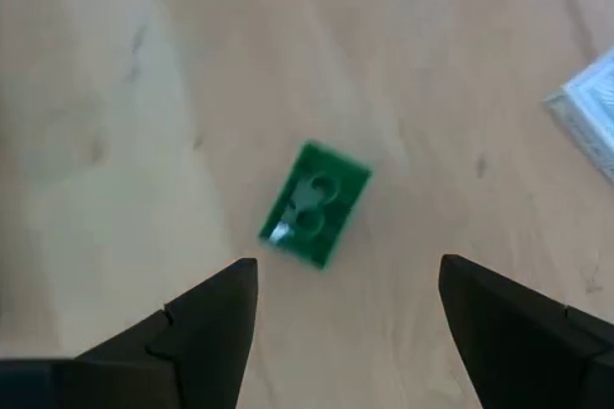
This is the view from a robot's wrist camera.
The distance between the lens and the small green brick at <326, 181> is 17.2 centimeters.
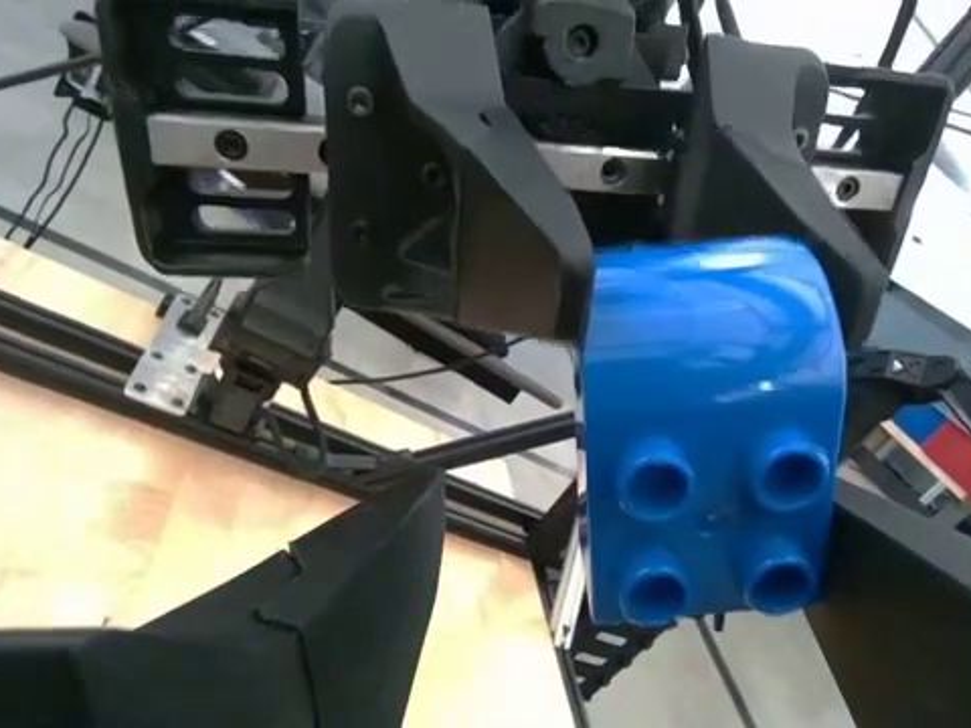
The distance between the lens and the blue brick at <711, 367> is 7.9 centimeters.
